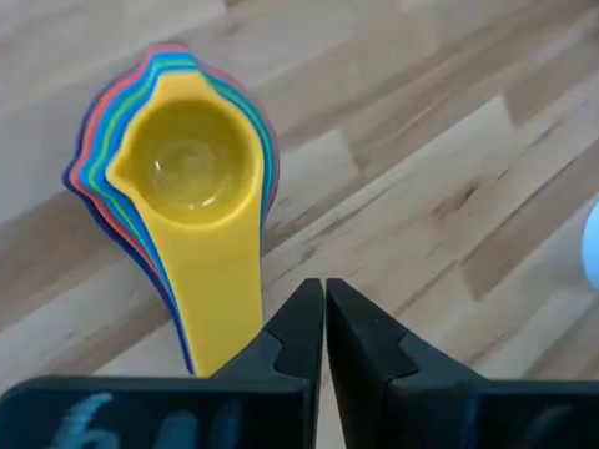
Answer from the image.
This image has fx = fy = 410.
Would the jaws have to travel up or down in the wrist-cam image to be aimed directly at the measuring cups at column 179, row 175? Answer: Up.
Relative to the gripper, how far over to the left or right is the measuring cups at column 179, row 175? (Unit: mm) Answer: Left: 56 millimeters.
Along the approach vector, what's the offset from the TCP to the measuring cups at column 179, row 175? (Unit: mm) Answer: Approx. 64 millimeters.
